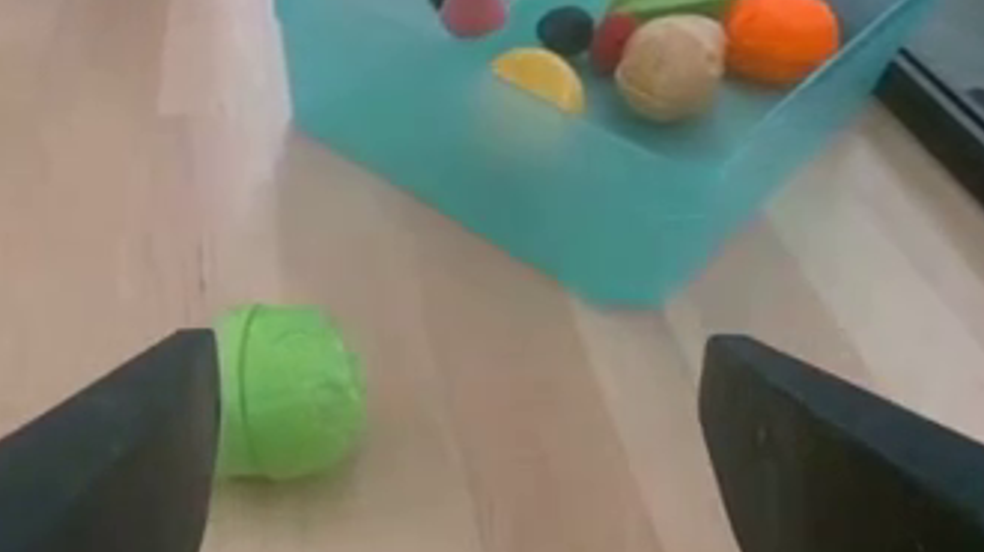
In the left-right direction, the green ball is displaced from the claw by 30 millimeters to the left.
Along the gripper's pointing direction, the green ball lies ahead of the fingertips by 127 millimeters.
